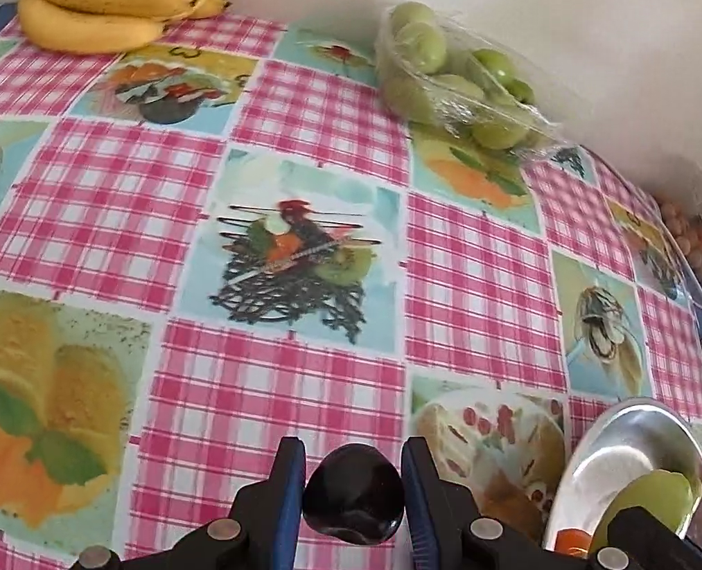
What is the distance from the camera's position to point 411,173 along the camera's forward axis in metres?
0.299

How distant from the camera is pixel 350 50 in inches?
14.79

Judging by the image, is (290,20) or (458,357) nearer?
(458,357)

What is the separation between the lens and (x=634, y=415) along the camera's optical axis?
0.760ft

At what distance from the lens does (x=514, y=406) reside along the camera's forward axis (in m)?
0.234

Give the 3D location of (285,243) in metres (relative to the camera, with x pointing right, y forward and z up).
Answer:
(-0.037, 0.237, 0.024)

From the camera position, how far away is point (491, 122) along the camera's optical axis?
0.318m

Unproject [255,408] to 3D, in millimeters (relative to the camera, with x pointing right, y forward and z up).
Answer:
(-44, 187, -56)

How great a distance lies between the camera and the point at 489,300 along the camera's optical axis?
0.879ft

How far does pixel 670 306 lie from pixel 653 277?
37mm

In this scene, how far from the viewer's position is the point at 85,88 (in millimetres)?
250

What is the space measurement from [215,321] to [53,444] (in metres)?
0.100

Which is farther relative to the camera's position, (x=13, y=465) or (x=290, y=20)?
(x=290, y=20)

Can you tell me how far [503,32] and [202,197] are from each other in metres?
0.350

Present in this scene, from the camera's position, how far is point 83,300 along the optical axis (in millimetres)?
183

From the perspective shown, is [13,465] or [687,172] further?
[687,172]

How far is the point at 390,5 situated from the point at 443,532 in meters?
0.438

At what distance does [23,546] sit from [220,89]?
0.312 metres

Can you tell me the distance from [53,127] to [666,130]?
2.079 ft

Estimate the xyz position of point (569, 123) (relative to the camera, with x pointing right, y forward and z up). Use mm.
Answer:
(259, 437, 201)

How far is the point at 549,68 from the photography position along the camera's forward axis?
15.37 inches

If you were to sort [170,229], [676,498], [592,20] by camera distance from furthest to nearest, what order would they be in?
[592,20] → [170,229] → [676,498]

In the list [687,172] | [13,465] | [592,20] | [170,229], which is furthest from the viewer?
[687,172]
